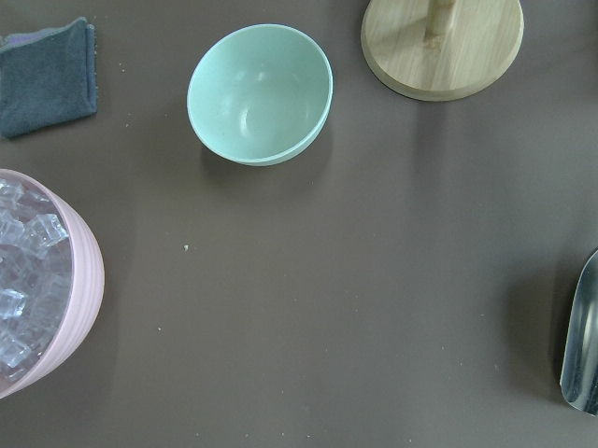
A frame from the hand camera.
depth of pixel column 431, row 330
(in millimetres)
371 mm from the camera.
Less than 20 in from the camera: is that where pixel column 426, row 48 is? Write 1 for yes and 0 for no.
1
